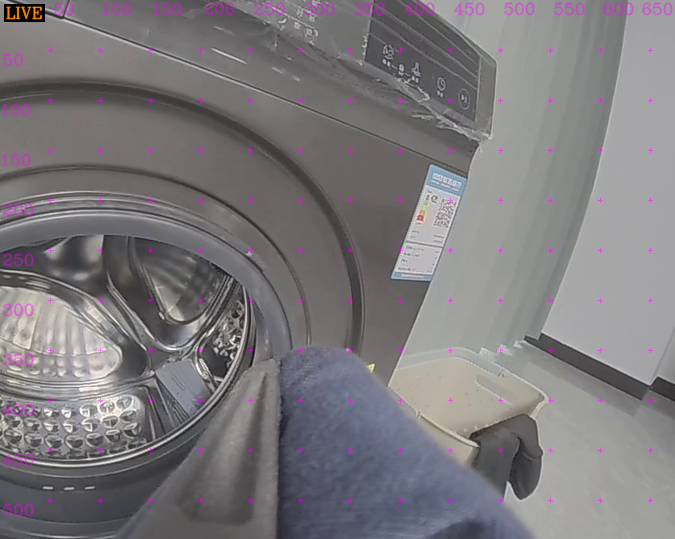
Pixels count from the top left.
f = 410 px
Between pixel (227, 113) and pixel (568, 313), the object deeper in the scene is pixel (568, 313).
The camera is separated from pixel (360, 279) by fourteen inches.
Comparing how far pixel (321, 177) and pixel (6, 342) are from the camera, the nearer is pixel (321, 177).
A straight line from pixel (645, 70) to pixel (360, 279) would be one hundred five inches long.
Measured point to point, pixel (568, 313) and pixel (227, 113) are one hundred two inches apart.
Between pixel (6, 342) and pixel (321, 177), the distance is nineteen inches.
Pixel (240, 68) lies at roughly nine inches from the camera.
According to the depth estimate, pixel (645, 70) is seventy-seven inches from the camera.
